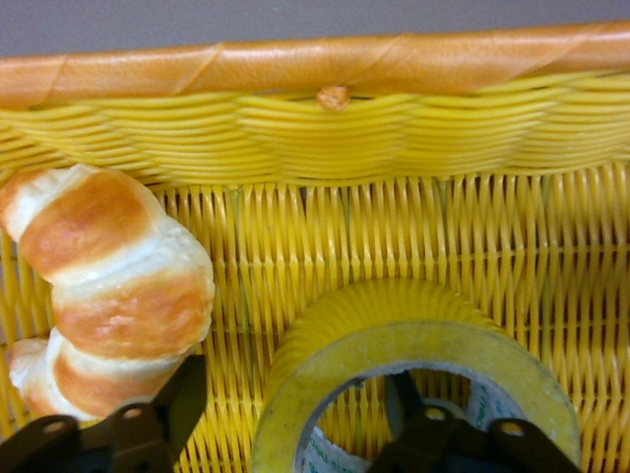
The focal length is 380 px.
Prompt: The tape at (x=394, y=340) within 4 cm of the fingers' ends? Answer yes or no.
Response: no

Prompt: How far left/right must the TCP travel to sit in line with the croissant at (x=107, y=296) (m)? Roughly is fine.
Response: 0.06 to the left

